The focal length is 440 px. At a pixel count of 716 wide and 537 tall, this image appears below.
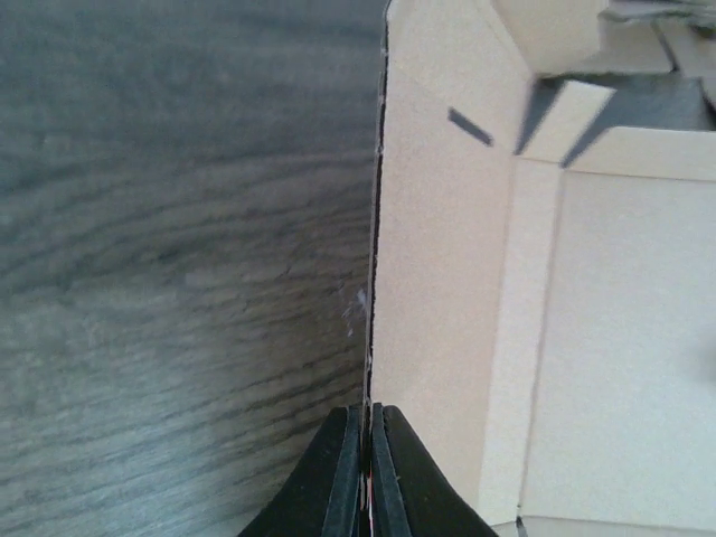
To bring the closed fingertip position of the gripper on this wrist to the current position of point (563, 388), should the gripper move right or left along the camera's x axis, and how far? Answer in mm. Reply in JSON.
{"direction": "right", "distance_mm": 114}

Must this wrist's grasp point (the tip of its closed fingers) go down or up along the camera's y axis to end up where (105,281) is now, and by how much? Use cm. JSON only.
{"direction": "up", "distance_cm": 3.1}

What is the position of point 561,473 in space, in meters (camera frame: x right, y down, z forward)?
(0.114, 0.116, 0.249)

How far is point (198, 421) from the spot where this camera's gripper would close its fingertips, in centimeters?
12.1

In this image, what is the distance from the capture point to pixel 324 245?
219 mm

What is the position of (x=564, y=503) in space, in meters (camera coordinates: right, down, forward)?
(0.116, 0.133, 0.249)

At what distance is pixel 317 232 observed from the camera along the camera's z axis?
0.217 m

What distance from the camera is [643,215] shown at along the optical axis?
24.4 cm

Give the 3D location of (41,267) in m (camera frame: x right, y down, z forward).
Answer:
(-0.123, -0.002, 0.167)

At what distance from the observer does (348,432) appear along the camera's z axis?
0.078 meters

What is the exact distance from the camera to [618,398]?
24.8 centimetres

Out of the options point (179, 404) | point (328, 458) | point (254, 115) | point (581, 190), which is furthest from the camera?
point (581, 190)

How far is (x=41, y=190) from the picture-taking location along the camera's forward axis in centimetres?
16.8

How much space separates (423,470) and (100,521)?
17.0cm

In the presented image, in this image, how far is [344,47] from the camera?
22.9 centimetres

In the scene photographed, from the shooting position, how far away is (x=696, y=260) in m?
0.242

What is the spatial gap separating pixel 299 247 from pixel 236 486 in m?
0.112

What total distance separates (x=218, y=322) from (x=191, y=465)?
0.203ft

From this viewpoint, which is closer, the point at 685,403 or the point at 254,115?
the point at 254,115

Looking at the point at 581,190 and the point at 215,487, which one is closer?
the point at 215,487

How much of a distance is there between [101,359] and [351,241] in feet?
0.403

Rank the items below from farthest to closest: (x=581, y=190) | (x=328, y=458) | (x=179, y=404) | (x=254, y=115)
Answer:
(x=581, y=190) → (x=254, y=115) → (x=179, y=404) → (x=328, y=458)

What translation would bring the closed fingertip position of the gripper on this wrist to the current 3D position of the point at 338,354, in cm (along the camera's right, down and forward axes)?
(-1.3, 0.6, 12.4)

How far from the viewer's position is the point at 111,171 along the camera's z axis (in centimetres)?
17.9

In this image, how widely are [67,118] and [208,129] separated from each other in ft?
0.177

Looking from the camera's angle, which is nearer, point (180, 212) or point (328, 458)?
point (328, 458)

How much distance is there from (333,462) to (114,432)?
14.8 cm
